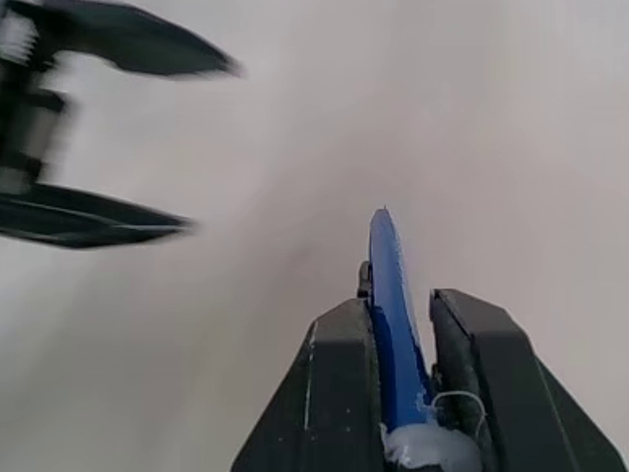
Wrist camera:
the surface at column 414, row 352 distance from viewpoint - 7.7 centimetres
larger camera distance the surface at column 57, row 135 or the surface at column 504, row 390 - The surface at column 57, row 135
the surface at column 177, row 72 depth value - 22.9 centimetres
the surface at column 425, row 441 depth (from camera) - 6.4 centimetres
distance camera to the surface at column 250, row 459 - 6.2 centimetres
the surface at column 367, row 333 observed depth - 7.8 centimetres
